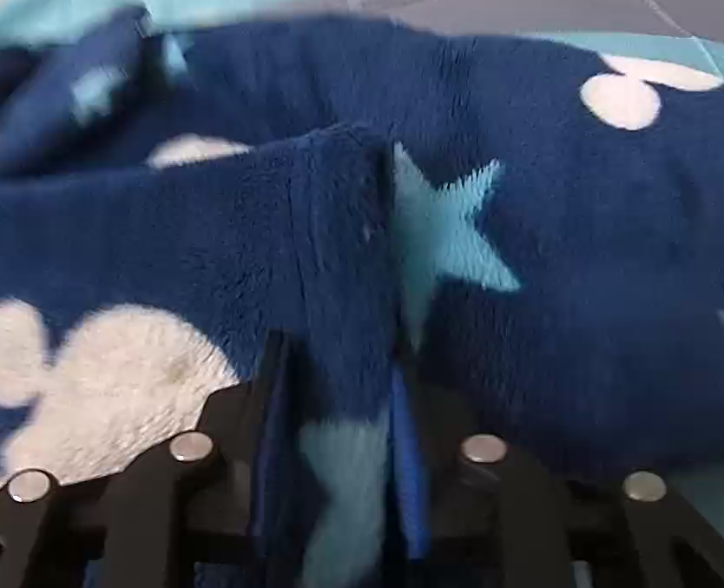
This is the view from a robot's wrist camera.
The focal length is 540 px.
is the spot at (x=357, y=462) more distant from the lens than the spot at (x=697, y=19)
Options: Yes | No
No
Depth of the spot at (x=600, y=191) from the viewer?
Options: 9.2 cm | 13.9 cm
13.9 cm
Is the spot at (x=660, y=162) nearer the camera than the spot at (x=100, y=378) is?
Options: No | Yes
No
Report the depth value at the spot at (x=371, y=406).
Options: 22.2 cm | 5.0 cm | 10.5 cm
10.5 cm
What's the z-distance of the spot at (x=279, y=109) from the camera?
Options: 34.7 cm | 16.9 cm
16.9 cm
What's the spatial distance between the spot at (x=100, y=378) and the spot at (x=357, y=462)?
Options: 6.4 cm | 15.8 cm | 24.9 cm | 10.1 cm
6.4 cm
